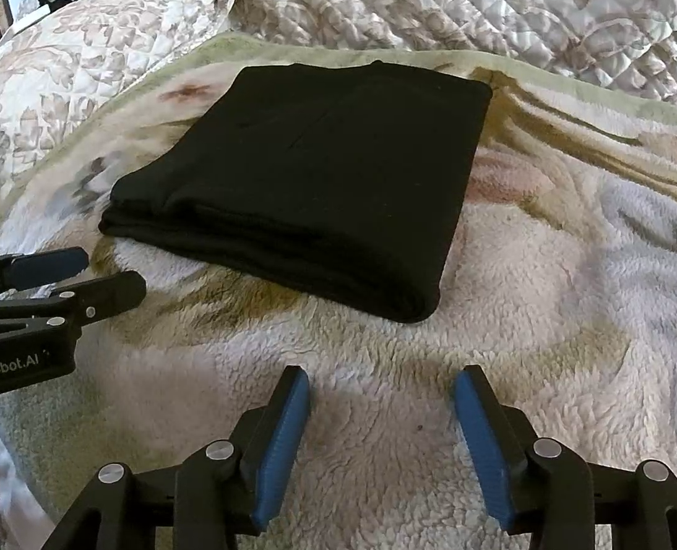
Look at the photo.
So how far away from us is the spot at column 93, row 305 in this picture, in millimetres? ~140 mm.
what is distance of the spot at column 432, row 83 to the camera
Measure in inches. ~8.8 in.
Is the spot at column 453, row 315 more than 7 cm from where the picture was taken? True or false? True.
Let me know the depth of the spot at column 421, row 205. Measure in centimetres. ~14.4 cm.
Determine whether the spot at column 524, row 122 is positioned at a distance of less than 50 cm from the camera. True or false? True.
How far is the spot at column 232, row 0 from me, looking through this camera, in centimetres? ~43.8 cm.
